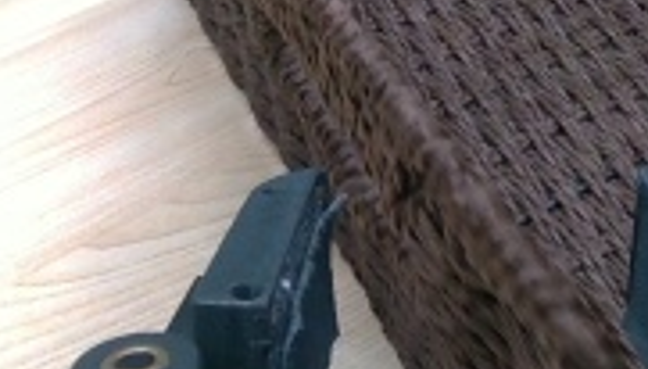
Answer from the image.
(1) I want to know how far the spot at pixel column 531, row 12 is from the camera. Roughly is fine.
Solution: It's 29cm away.
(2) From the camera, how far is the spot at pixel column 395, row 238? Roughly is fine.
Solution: The camera is 17cm from the spot at pixel column 395, row 238.
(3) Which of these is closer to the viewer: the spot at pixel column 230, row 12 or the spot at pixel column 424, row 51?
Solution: The spot at pixel column 230, row 12 sits closer.
